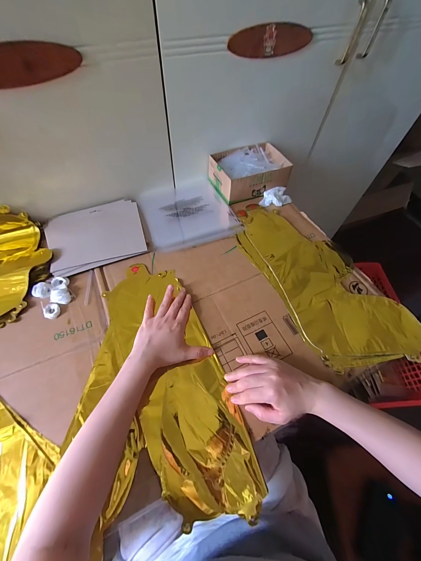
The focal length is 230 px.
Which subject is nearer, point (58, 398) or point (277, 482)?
point (58, 398)

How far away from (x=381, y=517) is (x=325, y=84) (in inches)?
42.82

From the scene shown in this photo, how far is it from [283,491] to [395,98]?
4.672ft

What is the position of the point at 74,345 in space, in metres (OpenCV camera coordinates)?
(-0.235, 0.113, 0.401)

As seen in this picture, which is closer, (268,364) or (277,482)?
(268,364)

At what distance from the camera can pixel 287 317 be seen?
44.5 cm

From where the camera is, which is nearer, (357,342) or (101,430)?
(101,430)

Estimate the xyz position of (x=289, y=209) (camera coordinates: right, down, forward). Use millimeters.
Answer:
(206, -186, 607)

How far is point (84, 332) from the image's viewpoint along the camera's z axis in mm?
415

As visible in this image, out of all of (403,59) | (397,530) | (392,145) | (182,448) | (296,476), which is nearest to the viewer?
(182,448)

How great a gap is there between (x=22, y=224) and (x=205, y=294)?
45.1 cm

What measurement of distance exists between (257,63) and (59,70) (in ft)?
1.501

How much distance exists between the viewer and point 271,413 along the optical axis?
335mm

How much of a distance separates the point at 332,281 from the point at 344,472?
0.520 m

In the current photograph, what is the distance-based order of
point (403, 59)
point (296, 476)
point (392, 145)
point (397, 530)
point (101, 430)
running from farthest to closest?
point (392, 145), point (403, 59), point (397, 530), point (296, 476), point (101, 430)

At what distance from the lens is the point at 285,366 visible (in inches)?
14.40

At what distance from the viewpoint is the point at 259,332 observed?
428mm

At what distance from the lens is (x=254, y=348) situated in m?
0.410

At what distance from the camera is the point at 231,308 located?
1.473 feet

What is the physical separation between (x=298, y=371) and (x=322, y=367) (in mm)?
63

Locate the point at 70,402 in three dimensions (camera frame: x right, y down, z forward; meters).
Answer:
(-0.213, 0.187, 0.354)

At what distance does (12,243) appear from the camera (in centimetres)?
51.9

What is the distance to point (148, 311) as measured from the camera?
426 mm
